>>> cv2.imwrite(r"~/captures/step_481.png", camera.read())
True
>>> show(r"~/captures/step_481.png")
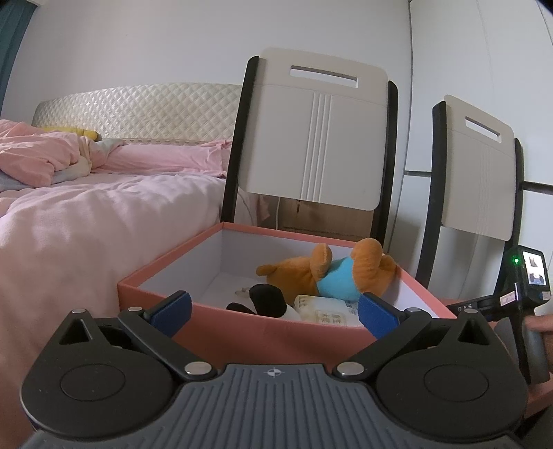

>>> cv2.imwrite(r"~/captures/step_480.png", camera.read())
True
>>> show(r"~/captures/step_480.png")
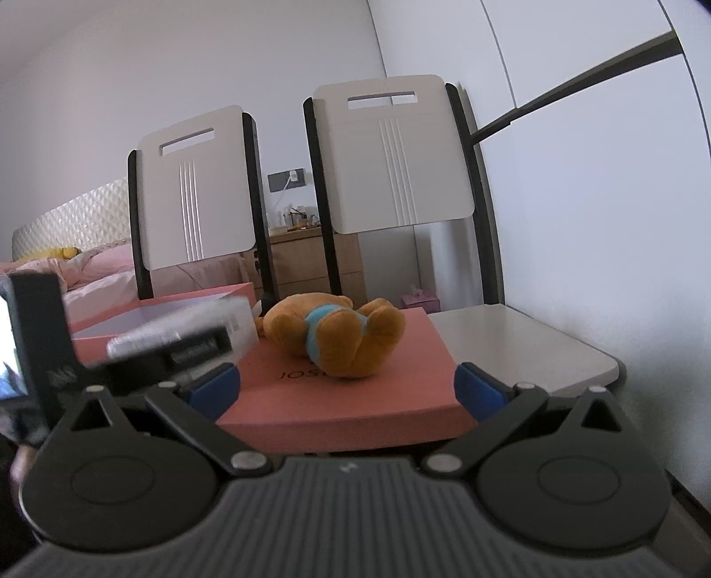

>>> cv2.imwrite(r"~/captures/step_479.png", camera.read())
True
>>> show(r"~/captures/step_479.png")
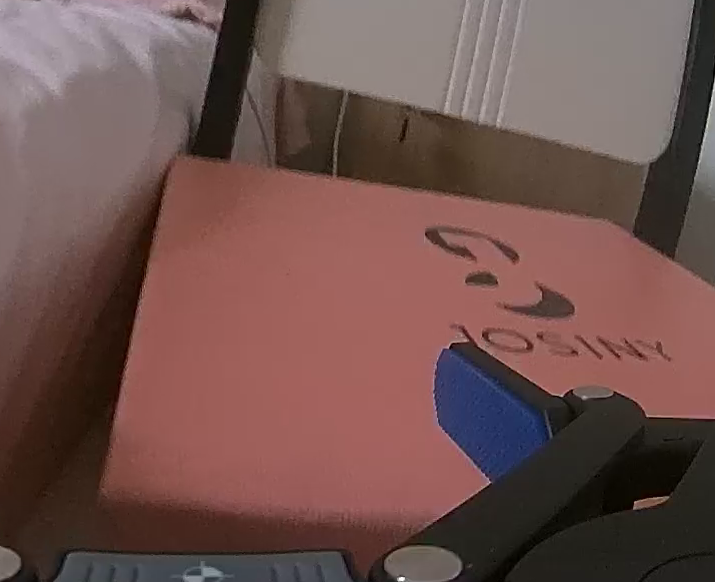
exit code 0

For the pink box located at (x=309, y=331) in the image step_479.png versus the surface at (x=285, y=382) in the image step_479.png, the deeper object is the pink box located at (x=309, y=331) in the image step_479.png.
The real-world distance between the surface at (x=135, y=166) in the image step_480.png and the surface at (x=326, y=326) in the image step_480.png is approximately 68.5 cm.
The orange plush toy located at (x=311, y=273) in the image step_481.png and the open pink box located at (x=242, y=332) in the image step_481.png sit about 21.5 cm from each other.
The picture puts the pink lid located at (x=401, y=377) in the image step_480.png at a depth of 32.4 cm.
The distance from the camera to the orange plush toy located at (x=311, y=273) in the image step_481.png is 37.0 cm.
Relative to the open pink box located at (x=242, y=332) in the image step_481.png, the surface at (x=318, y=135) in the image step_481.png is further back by 32.1 cm.
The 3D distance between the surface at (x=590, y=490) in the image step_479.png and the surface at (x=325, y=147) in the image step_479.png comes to 97.9 cm.
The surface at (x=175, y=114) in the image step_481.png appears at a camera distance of 116.7 cm.
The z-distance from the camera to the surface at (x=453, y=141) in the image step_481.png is 47.5 cm.
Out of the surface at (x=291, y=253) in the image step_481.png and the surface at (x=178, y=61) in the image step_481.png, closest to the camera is the surface at (x=291, y=253) in the image step_481.png.
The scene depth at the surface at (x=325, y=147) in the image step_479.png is 103.7 cm.
